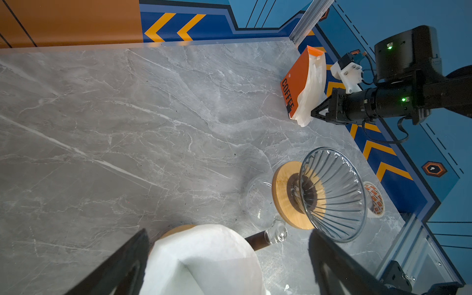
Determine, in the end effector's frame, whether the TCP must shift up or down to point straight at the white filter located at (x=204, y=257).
Down.
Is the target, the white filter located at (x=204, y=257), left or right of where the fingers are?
Left.
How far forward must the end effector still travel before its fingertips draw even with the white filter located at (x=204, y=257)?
Approximately 5.0 centimeters.
